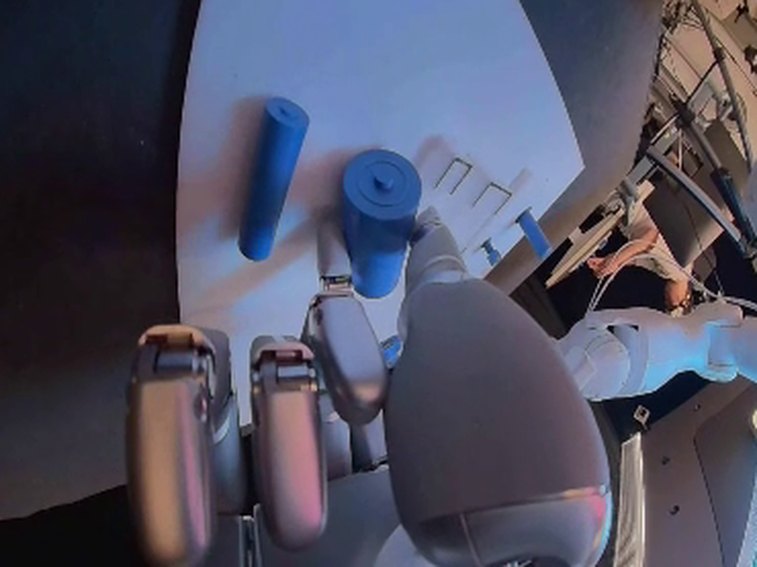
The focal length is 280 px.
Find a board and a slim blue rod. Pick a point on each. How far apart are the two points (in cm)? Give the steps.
Board: at (361, 1), depth ≈ 6.4 cm
Slim blue rod: at (271, 181), depth ≈ 8.0 cm
Gap across the image ≈ 5.2 cm
Depth gap = 8.0 - 6.4 = 1.6 cm
Total distance = sqrt(gap across the image^2 + depth gap^2) = sqrt(5.2^2 + 1.6^2) = 5.4 cm
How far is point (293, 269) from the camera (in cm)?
14.3
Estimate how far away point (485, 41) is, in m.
0.10
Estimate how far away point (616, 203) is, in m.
1.15
